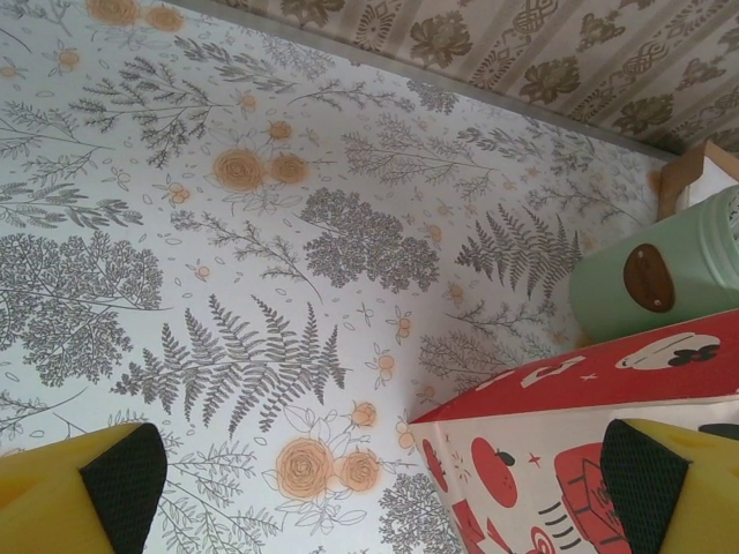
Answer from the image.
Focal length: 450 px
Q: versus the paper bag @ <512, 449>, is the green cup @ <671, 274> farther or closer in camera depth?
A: Farther
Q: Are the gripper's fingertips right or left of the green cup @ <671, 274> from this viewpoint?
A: Left
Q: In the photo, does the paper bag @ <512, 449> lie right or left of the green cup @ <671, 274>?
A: Left
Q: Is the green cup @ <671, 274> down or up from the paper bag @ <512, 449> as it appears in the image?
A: Up
